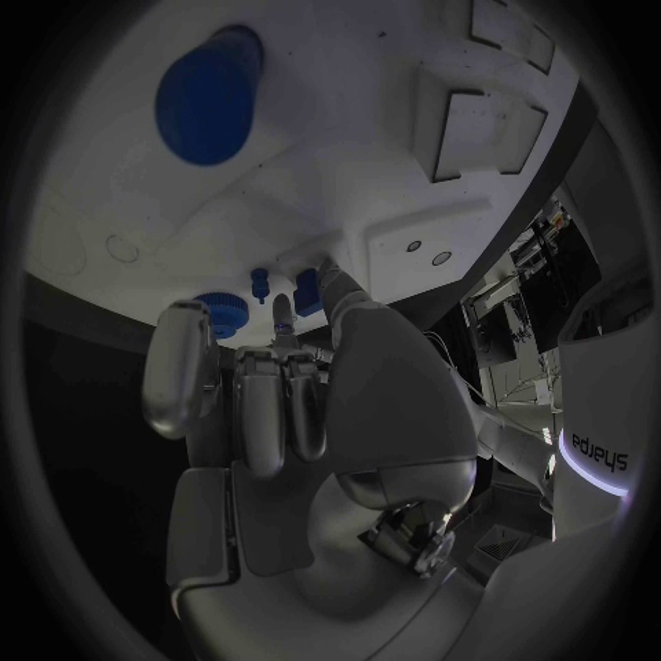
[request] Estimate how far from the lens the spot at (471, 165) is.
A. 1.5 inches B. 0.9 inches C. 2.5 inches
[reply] C. 2.5 inches
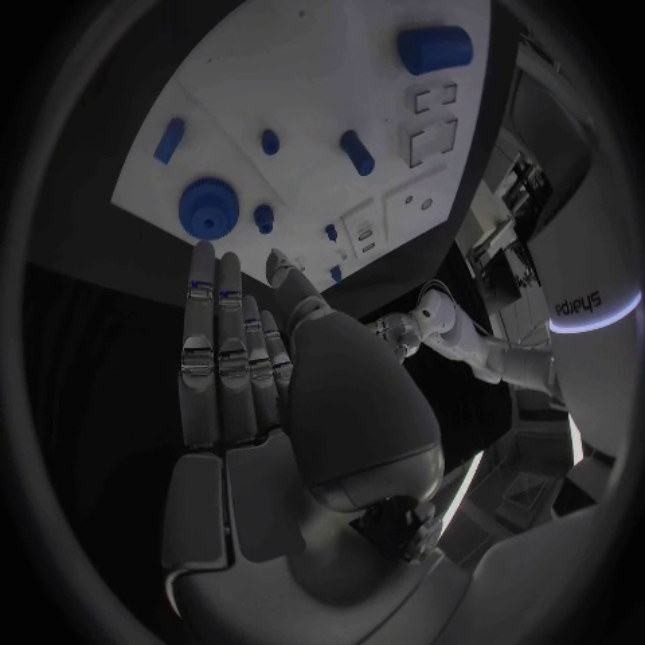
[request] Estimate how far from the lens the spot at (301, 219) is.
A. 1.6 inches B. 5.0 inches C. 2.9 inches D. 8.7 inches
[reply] D. 8.7 inches
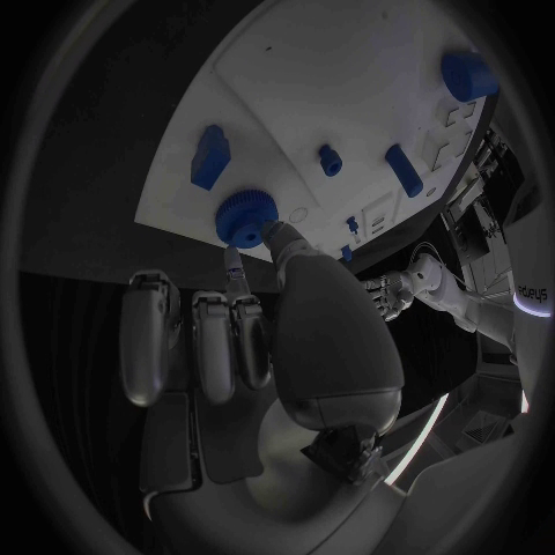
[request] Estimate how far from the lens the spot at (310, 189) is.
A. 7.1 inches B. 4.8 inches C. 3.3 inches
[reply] B. 4.8 inches
